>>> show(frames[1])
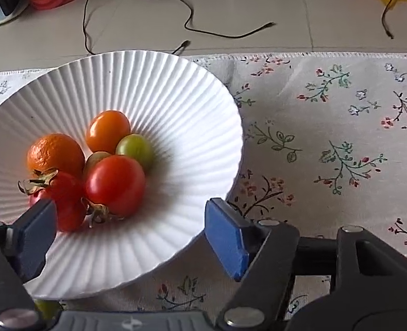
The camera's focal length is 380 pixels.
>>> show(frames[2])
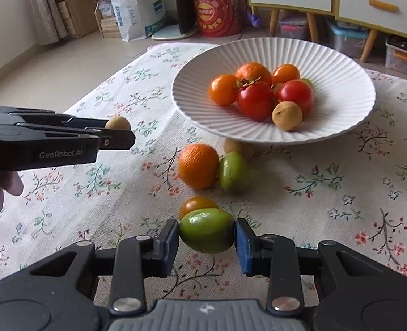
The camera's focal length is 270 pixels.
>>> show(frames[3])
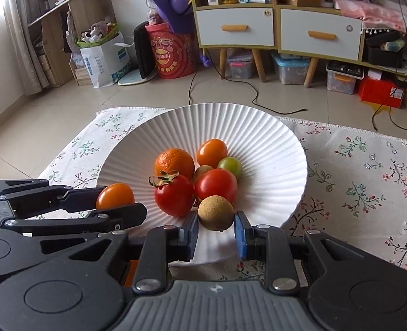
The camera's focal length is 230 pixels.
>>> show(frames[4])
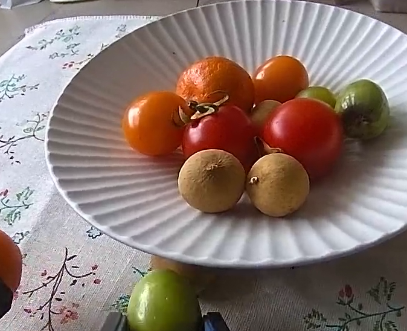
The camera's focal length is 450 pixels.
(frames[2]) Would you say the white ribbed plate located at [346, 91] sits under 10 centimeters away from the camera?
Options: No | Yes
No
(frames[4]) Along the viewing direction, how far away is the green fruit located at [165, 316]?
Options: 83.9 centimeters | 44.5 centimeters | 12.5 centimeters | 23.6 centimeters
12.5 centimeters
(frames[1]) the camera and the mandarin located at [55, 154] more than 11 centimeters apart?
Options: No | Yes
Yes
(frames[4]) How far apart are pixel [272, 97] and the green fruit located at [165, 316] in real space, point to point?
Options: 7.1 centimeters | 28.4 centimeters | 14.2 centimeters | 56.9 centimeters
14.2 centimeters
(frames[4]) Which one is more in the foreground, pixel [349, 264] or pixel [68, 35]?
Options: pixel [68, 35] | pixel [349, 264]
pixel [349, 264]
